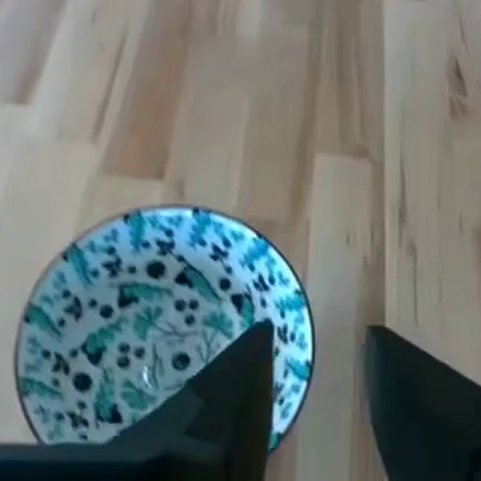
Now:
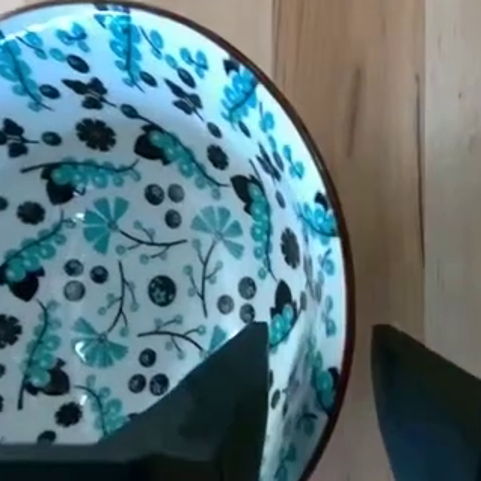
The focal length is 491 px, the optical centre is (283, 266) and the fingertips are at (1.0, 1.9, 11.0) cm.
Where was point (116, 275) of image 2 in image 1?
[151, 352]
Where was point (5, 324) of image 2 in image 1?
[83, 378]
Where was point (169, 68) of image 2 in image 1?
[219, 238]
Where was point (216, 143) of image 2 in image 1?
[226, 277]
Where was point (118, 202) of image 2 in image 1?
[157, 309]
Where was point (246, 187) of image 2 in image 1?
[240, 299]
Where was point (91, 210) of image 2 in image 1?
[139, 313]
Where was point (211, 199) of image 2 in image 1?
[216, 308]
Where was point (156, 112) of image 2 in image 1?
[195, 260]
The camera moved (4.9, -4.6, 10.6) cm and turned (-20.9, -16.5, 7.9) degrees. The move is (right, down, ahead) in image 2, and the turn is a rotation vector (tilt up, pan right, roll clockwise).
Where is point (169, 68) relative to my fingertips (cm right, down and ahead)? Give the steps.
Same point in image 1: (219, 238)
Lens distortion: small
With the camera's turn undone = (219, 238) rotated by (20.9, 16.5, -7.9) degrees = (346, 45)
Shift in x = 346 - 169 = 177 px
Pixels from centre = 346 - 283 = 63 px
Depth = (focal length × move right - pixels from centre × move ahead) / shift = (491 × 4.9 - 63 × 10.6) / 177 = (2405.9 - 667.8) / 177 = 1738.1 / 177 = 9.8 cm
Right of the camera = (x - centre x) × depth / focal length = (169 - 283) × 9.8 / 491 = -2.3 cm
Down from the camera = (y - centre y) × depth / focal length = (68 - 266) × 9.8 / 491 = -4.0 cm
From the fingertips = (right, down, depth) - fingertips = (-2.3, -4.0, 9.8) - (1.0, 1.9, 11.0) = (-3.3, -5.9, -1.2) cm
Would closing now pinch that exact spot? no
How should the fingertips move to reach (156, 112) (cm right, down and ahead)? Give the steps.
Same point in image 1: (195, 260)
Lens distortion: small
With the camera's turn undone = (195, 260) rotated by (20.9, 16.5, -7.9) degrees = (324, 75)
Shift in x = 324 - 156 = 168 px
Pixels from centre = 324 - 283 = 41 px
Depth = (focal length × move right - pixels from centre × move ahead) / shift = (491 × 4.9 - 41 × 10.6) / 168 = (2405.9 - 434.6) / 168 = 1971.3 / 168 = 11.7 cm
Right of the camera = (x - centre x) × depth / focal length = (156 - 283) × 11.7 / 491 = -3.0 cm
Down from the camera = (y - centre y) × depth / focal length = (112 - 266) × 11.7 / 491 = -3.7 cm
From the fingertips = (right, down, depth) - fingertips = (-3.0, -3.7, 11.7) - (1.0, 1.9, 11.0) = (-4.0, -5.6, 0.7) cm
Would closing now pinch that exact spot? no
